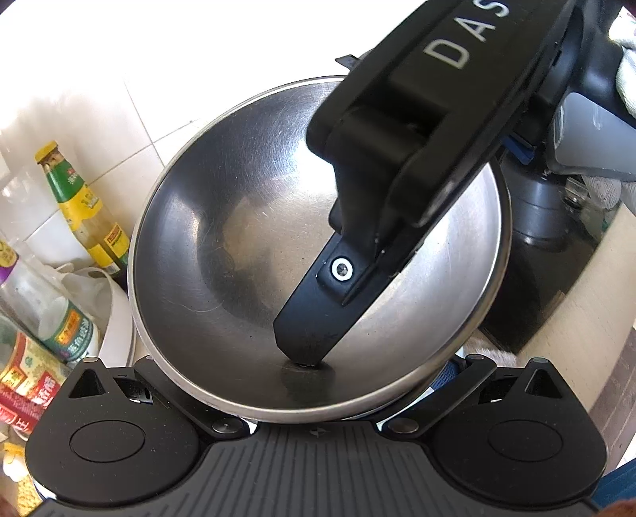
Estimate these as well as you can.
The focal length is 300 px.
what depth is the point at column 99, row 154 at
Roughly is fine.

34 cm

What depth does the camera see the point at column 92, row 96 at? Roughly is fine.

28 cm

Could you estimate how far the point at column 121, row 386 is from the camera? Roughly is fine.

7 cm

Can you measure the point at column 128, row 193 to the point at column 99, row 154? Roughly is fine.

8 cm

What's the camera depth reading for the point at column 128, row 193? Roughly is fine.

40 cm

